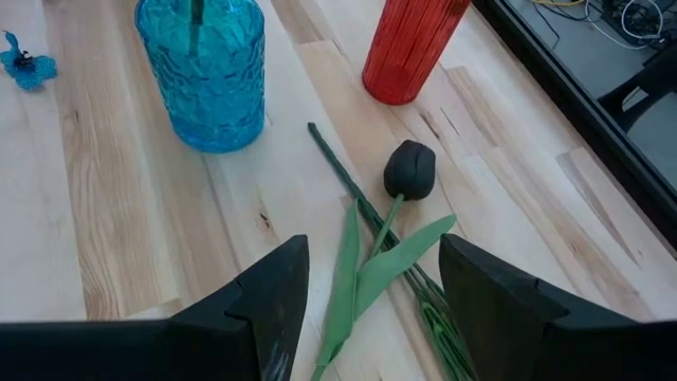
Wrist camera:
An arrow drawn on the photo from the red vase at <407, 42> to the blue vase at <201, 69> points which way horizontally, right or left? Left.
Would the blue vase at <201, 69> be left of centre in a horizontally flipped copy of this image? No.
